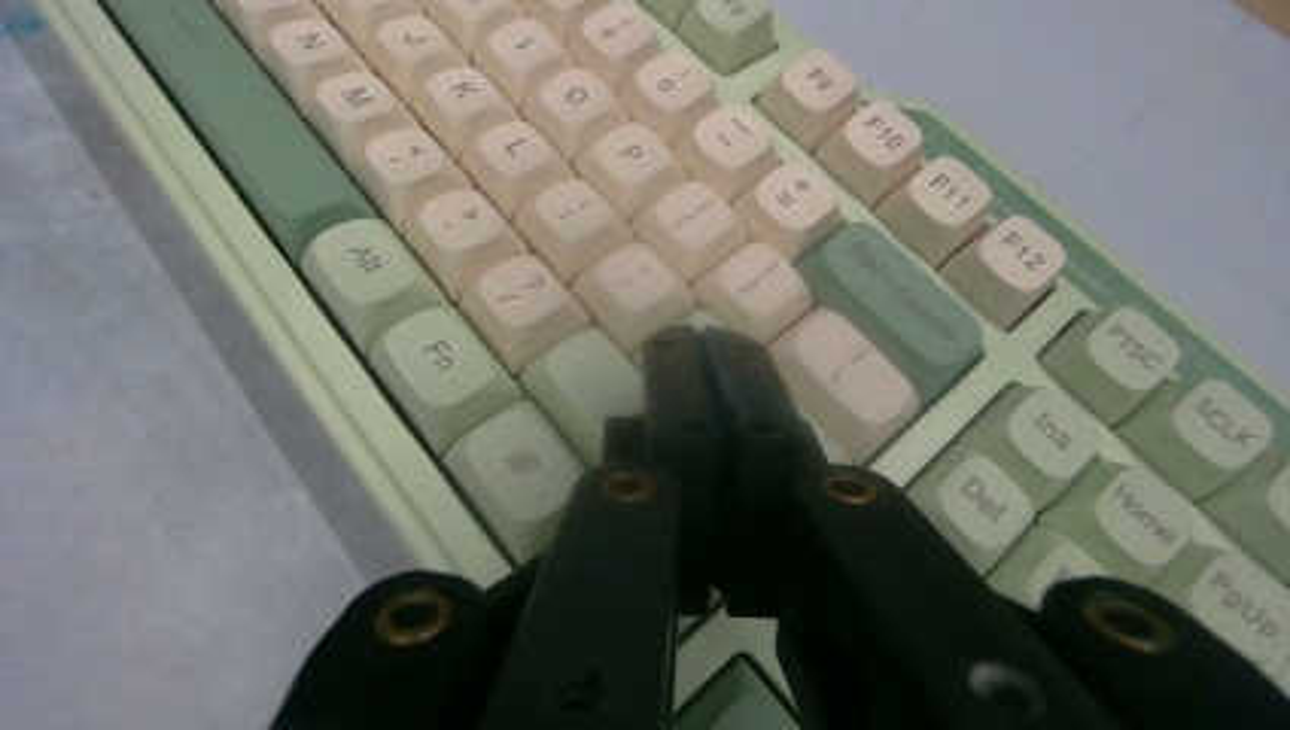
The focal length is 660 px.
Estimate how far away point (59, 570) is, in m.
0.112
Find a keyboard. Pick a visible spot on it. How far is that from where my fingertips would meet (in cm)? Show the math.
Where the fingertips would meet: pixel (696, 403), depth ≈ 11.2 cm
Keyboard: pixel (491, 184), depth ≈ 13.1 cm
Ahead = object depth − fingertip depth = 13.1 − 11.2 = 1.9 cm
Right of the fingertips ≈ -3.9 cm
Down from the fingertips ≈ -4.2 cm
Total distance = √(ahead² + right² + down²) = √(1.9² + (-3.9)² + (-4.2)²) = 6.0 cm
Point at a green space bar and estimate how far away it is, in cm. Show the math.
Position in the image: (293, 184)
Opposite edges: (201, 136), (271, 83)
Size in pixels = √((271 − 201)² + (136 − 83)²) = 88 px
True size ≈ 1.7 cm
Distance from the camera = focal length × true size / size in pixels = 660 × 1.7 / 88 = 12.8 cm
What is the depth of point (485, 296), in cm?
11.6
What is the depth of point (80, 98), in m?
0.157
